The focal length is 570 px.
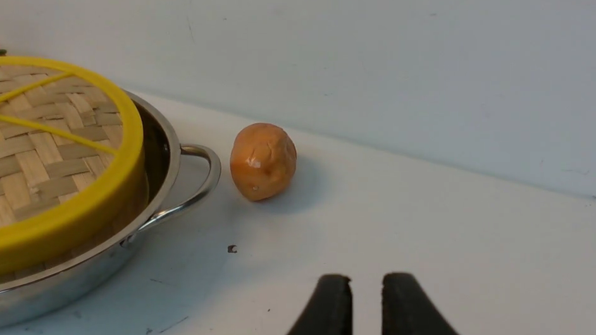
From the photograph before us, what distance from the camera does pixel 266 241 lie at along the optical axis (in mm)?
510

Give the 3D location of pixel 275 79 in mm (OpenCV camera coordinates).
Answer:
(-25, -97, 638)

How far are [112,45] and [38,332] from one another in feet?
1.19

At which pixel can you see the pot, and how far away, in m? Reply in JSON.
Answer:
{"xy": [59, 289], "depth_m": 0.401}

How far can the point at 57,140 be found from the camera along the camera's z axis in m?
0.44

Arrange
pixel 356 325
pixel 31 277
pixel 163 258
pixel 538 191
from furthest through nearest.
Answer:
pixel 538 191
pixel 163 258
pixel 356 325
pixel 31 277

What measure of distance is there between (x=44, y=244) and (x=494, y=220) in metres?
0.40

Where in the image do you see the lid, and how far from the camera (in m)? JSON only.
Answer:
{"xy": [15, 157], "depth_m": 0.419}

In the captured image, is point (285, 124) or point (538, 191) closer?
point (538, 191)

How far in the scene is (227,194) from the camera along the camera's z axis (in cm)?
55.7

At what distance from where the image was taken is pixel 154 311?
445 mm

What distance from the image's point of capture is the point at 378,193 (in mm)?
577

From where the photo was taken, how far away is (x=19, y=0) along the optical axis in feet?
2.24

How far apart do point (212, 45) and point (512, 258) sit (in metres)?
0.38

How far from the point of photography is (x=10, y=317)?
1.332 ft

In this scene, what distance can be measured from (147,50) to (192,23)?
0.235 ft

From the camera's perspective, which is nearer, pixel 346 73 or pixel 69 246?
pixel 69 246

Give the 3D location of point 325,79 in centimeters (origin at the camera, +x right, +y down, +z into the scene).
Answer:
(3.0, -9.5, 61.8)

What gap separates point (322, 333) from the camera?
9.0cm
